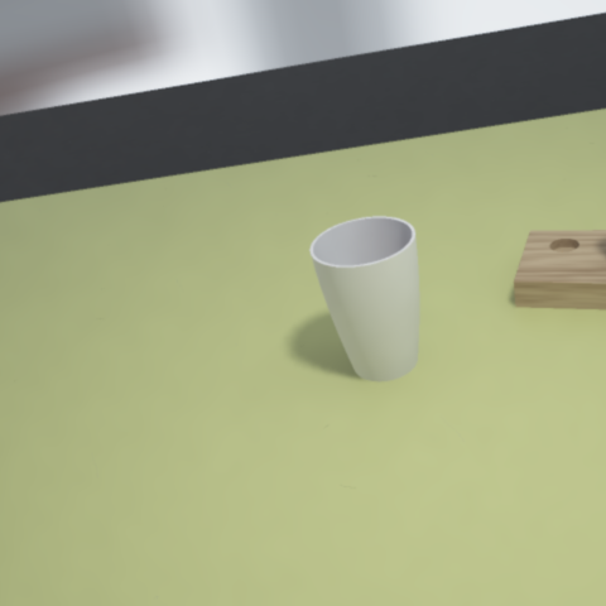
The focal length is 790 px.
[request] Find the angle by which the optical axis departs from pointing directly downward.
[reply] 60 deg
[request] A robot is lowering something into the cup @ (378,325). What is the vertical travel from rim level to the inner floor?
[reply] 7.9 cm
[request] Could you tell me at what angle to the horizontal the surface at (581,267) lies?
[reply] 0 deg
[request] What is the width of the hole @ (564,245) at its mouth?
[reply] 1.9 cm
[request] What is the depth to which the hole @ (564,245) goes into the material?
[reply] 0.7 cm
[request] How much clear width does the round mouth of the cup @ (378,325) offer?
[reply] 5.7 cm
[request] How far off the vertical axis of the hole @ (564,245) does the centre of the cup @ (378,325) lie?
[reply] 14.7 cm
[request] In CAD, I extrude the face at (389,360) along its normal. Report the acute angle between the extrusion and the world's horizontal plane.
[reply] 10 deg
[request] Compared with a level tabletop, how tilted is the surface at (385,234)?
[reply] 87 deg
